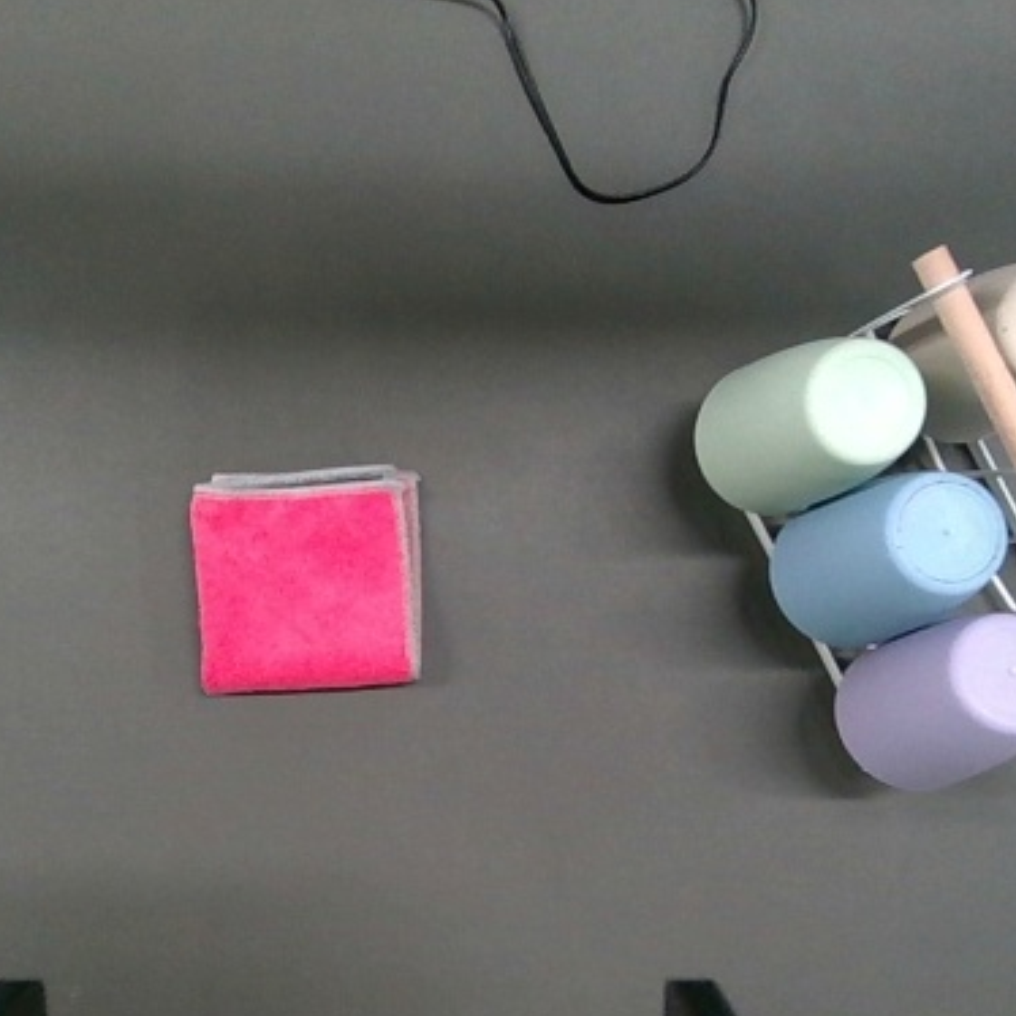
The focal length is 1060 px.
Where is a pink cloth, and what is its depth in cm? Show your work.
Pixel: (311, 579)
Edge pixels: (197, 586), (420, 575)
Size in the image = √((420 − 197)² + (586 − 575)²) = 223 px
True size ≈ 12.3 cm
Depth = focal length × true size / size in the image = 1060 × 12.3 / 223 = 58.5 cm
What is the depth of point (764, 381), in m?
0.464
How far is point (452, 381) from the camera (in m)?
0.593
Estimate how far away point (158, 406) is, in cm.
59.9
